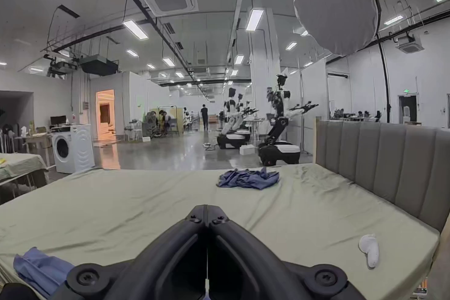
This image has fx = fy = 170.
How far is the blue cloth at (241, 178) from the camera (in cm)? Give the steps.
Physical span ≈ 34.8 cm
Edge pixels: (219, 178), (279, 178)
Span in the image = 279 − 219 = 60 px
Depth = focal length × physical span ÷ span in the image = 170 × 34.8 ÷ 60 = 98.6 cm
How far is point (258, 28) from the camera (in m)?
5.738
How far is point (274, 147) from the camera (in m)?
2.610
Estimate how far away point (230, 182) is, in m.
0.932
